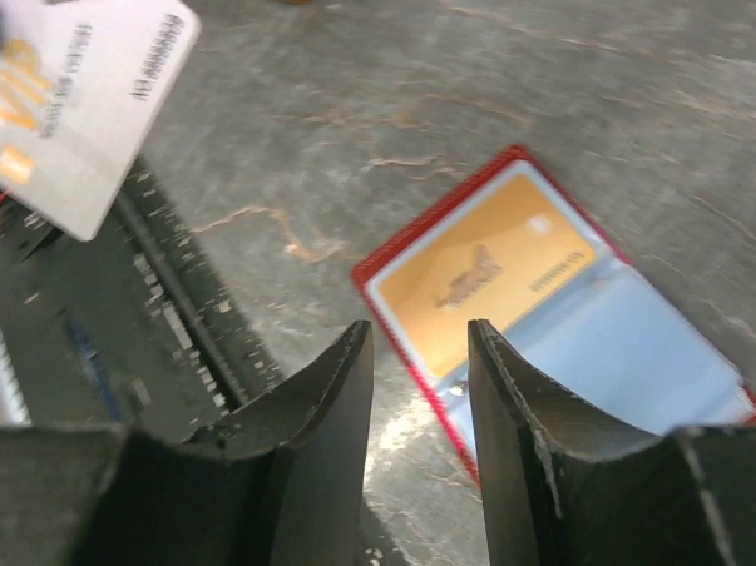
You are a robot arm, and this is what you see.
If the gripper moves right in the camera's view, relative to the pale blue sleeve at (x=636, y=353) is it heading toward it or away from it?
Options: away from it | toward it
toward it

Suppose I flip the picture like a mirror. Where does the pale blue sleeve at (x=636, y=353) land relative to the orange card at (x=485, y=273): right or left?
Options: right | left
left

